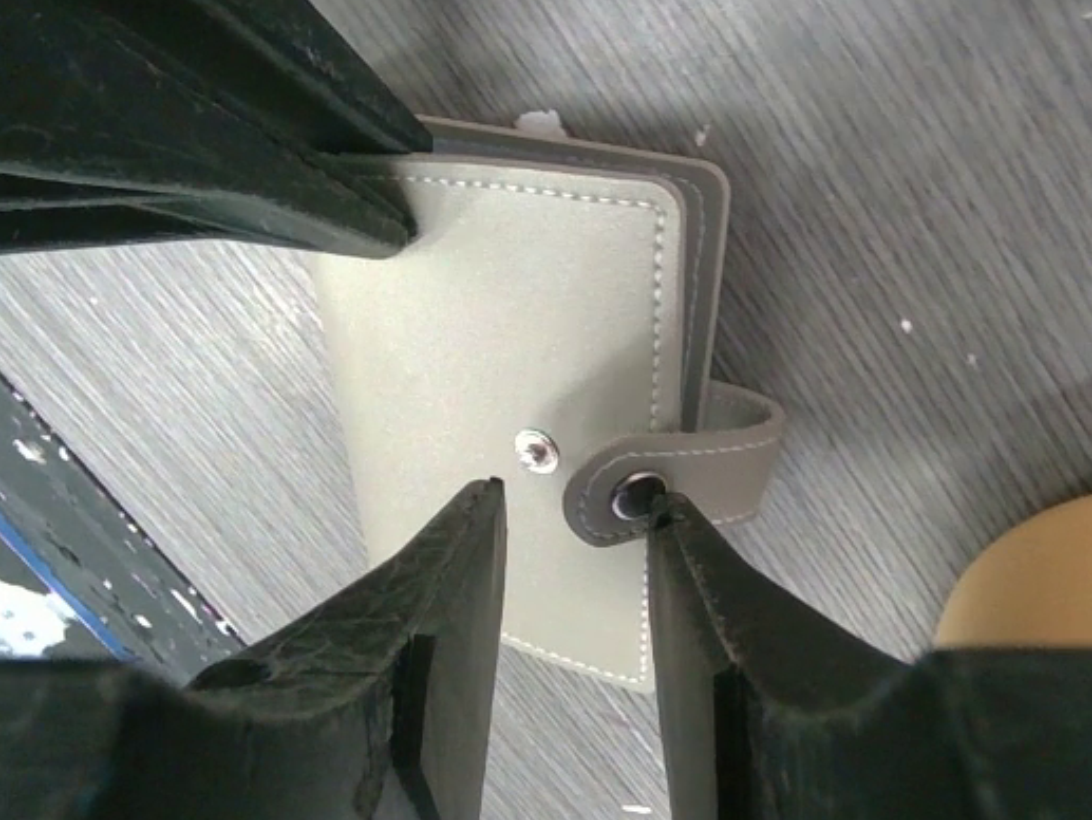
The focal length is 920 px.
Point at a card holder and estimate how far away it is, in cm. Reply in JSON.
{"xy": [524, 332], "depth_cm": 15.2}
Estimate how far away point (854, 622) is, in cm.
18.5
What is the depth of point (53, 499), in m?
0.282
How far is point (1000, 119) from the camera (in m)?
0.127
